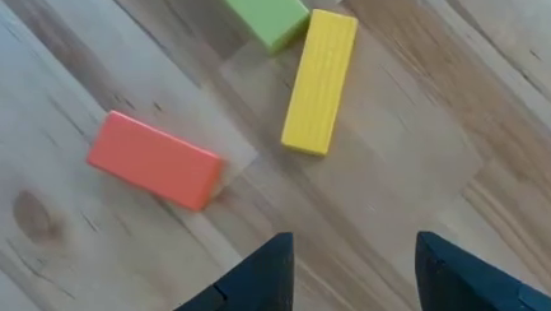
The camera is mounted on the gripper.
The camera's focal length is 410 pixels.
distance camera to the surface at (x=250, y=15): 22.0 cm
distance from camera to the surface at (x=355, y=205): 21.6 cm
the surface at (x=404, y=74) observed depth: 22.3 cm
